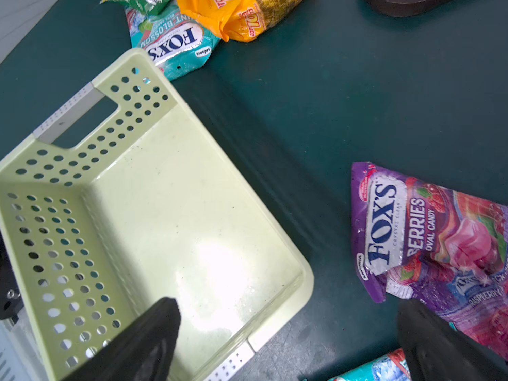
### With 12 o'clock as straight ahead, which is closer to the direction of the purple candy bag near (434, 238) for a viewer at the camera looking where it looks: 3 o'clock or 9 o'clock?
3 o'clock

### The basket near (132, 217) sits toward which compass direction, east or west, if this photo was taken with the camera level and looking north?
west

